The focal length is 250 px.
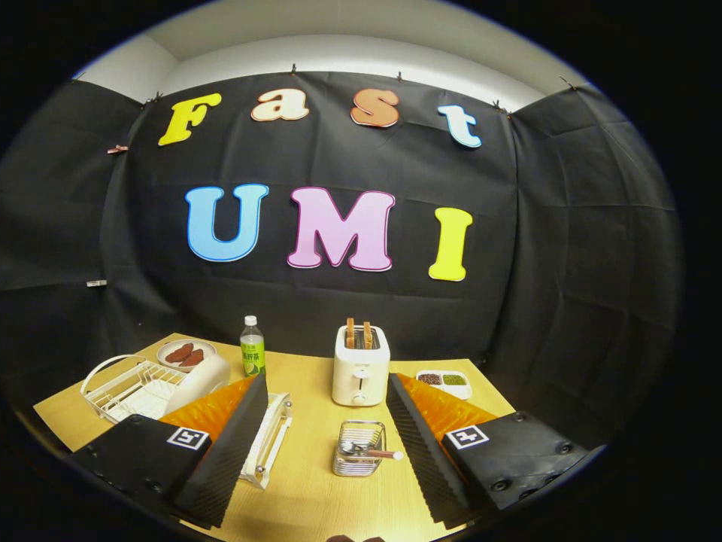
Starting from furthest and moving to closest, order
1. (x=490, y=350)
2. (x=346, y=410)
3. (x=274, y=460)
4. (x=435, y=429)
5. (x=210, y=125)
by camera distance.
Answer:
(x=490, y=350)
(x=210, y=125)
(x=346, y=410)
(x=274, y=460)
(x=435, y=429)

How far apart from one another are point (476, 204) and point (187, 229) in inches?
43.64

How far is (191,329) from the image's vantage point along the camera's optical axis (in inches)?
31.96

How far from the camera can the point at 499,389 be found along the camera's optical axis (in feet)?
2.802

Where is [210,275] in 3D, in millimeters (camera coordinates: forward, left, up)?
(775, 544, -15)

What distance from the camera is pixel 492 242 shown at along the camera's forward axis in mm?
882

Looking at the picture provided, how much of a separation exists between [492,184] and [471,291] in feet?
1.690

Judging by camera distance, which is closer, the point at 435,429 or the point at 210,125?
the point at 435,429

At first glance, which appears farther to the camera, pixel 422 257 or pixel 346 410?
pixel 422 257

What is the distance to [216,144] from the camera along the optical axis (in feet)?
2.370

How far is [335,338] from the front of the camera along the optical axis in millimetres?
843

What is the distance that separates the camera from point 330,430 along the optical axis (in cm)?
40.8

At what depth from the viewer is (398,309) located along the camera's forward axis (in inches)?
33.88

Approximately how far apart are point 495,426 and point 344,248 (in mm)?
774

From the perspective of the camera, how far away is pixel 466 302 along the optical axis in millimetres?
892

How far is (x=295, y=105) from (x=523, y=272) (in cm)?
119.1

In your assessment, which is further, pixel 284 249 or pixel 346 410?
pixel 284 249

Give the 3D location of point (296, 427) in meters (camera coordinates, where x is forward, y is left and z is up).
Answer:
(0.406, 0.125, -0.376)

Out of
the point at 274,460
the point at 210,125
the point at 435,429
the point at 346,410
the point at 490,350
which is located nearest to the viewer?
the point at 435,429

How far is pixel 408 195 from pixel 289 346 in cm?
75.6

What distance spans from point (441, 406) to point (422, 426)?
0.76 inches

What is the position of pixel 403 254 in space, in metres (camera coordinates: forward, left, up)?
(0.844, -0.148, 0.068)

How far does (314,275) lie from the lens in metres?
0.814
